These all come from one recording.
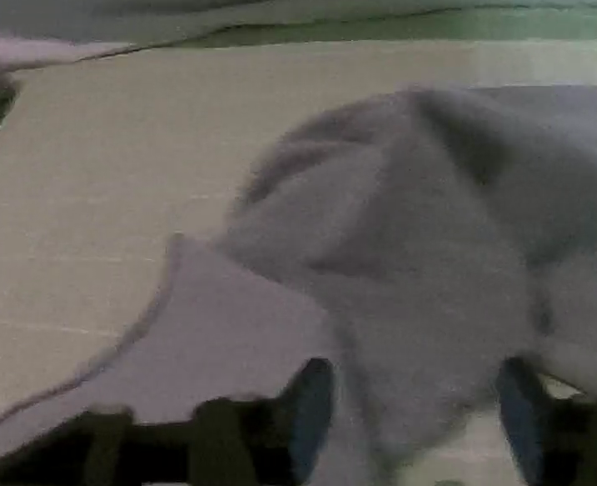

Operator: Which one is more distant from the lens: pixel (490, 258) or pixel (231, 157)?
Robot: pixel (231, 157)
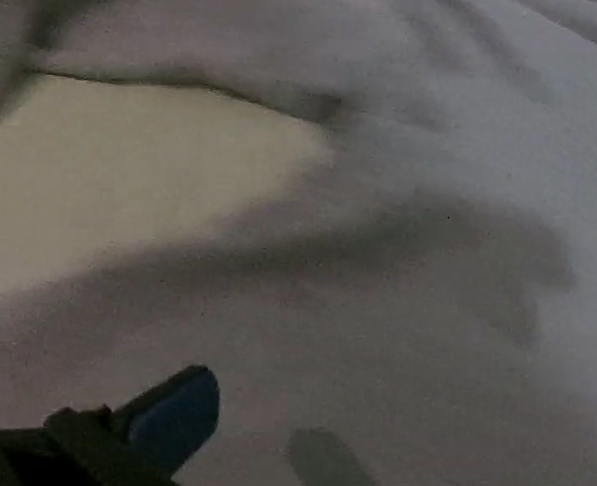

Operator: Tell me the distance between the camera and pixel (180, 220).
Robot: 244 mm
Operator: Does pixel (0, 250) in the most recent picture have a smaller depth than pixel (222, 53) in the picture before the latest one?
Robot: yep
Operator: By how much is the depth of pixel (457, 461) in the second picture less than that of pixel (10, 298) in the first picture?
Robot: 125 mm
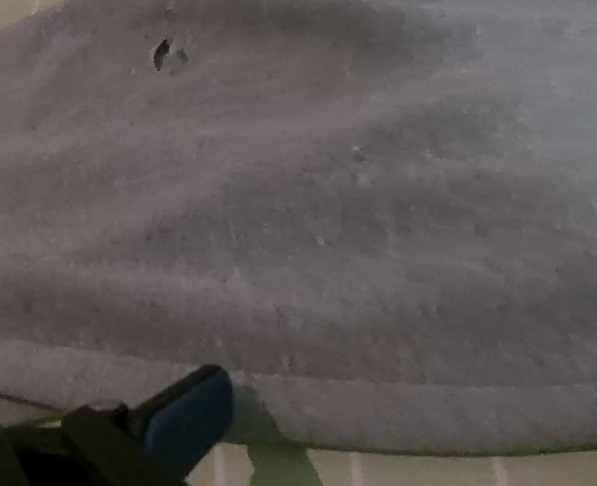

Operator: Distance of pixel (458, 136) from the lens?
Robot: 198 mm
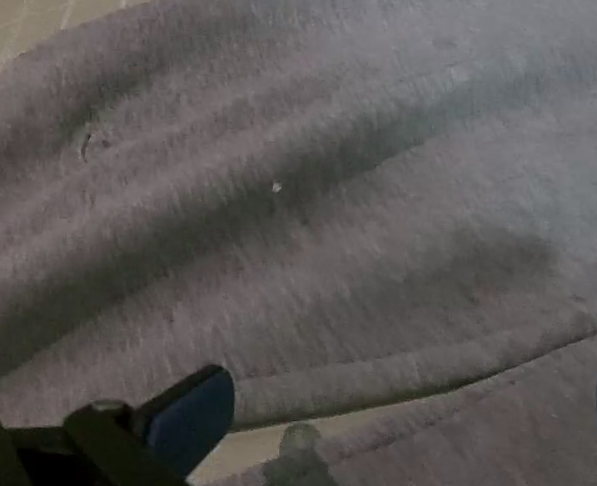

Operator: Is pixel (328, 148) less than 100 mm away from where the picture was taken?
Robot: nope
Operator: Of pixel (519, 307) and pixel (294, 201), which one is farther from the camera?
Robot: pixel (294, 201)
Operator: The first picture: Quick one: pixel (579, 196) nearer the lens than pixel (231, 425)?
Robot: nope
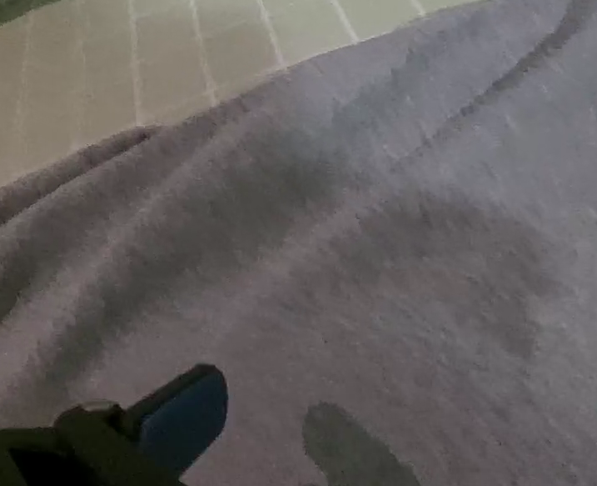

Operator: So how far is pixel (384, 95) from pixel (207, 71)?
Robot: 94 mm
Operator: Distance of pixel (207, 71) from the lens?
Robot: 299 mm
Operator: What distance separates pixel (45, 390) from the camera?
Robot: 207 mm
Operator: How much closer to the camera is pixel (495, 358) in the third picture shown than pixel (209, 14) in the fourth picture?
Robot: 94 mm
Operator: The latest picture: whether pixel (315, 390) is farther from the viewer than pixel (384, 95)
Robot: nope
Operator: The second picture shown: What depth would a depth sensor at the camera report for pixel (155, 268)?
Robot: 233 mm
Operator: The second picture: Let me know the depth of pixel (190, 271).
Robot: 230 mm
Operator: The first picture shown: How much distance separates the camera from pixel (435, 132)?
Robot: 235 mm
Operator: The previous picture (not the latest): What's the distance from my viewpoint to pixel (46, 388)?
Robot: 188 mm
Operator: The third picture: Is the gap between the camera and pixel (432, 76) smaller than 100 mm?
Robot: nope
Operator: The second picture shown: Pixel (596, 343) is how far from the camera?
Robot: 191 mm
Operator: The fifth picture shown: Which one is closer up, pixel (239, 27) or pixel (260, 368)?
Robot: pixel (260, 368)
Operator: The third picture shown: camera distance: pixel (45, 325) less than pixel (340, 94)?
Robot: yep
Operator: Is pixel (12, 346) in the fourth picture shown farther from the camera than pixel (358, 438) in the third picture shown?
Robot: yep
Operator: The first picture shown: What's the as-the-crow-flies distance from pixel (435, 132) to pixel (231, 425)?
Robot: 173 mm
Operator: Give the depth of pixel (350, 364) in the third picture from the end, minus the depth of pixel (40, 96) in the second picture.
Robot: -135 mm
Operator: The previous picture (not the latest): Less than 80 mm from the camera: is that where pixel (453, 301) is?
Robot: nope
